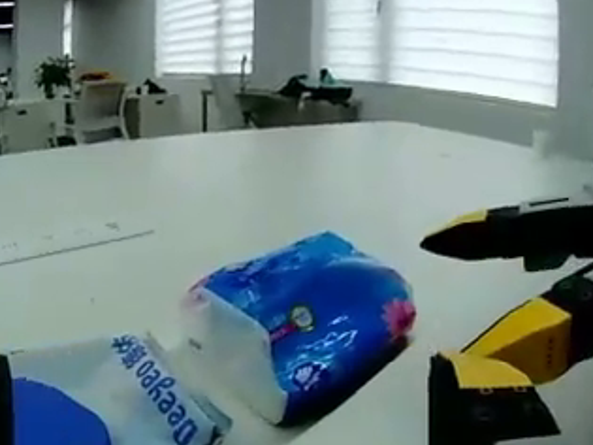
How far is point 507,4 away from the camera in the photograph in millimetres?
1711

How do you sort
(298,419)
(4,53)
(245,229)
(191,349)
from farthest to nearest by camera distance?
(4,53), (245,229), (191,349), (298,419)

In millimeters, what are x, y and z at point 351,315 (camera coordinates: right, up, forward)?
(35, -59, 246)

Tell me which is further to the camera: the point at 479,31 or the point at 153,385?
the point at 479,31

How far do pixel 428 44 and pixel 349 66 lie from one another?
62.4 cm

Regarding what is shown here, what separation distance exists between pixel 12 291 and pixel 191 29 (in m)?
4.21

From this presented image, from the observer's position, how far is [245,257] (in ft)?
1.30

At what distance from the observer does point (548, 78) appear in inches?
65.85

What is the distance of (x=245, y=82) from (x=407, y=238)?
313.9 cm

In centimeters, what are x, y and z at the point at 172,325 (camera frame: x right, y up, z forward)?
(-8.9, -7.7, 27.8)

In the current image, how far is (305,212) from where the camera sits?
0.54 m

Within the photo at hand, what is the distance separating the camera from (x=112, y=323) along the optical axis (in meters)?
0.27

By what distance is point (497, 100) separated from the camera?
6.156 feet

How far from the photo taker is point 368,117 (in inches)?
98.35

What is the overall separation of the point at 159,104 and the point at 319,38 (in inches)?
60.73

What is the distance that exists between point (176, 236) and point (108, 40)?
5905 millimetres

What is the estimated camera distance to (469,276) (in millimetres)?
383

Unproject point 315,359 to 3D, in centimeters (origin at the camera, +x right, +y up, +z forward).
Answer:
(1.2, -7.6, 21.3)

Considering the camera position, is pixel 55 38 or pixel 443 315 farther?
pixel 55 38

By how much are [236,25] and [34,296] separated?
11.819 feet

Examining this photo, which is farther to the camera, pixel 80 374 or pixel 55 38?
pixel 55 38

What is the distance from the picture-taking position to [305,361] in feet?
0.69

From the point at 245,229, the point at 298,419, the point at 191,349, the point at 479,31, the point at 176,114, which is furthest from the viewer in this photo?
the point at 176,114
